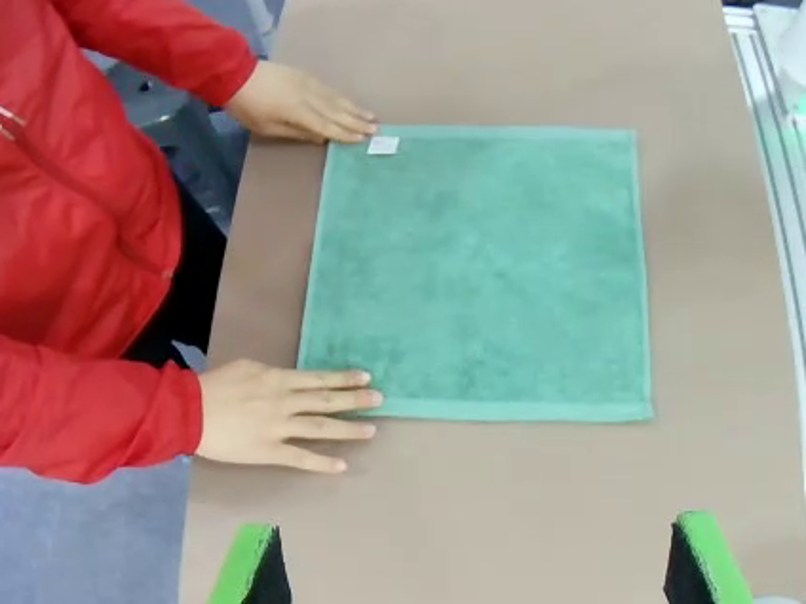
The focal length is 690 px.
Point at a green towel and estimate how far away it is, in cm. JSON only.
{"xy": [479, 276], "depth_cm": 69.7}
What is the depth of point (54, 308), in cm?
56.0
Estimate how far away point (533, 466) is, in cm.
62.8
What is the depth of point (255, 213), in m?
0.739
